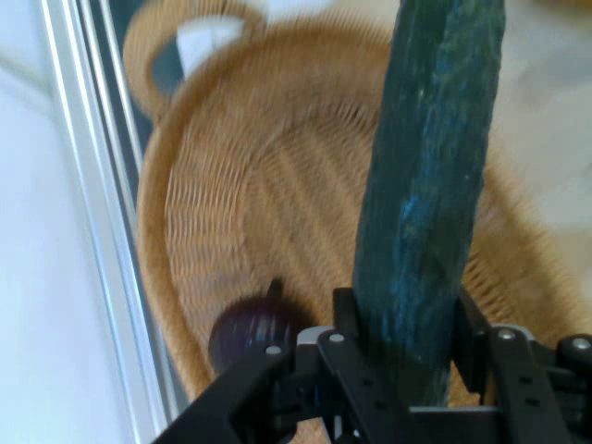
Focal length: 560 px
Where along the depth axis is pixel (160, 140), counting from the camera?

40.8 cm

Tell me the distance from the viewpoint to pixel (225, 53).

38.7 cm

How far are pixel (485, 244) and pixel (160, 140) from each other?

23.7 cm

Depth of pixel (485, 244) from the viewer?

35.9 cm

Estimate the true distance between pixel (225, 53) and pixel (420, 247).

27.7 cm

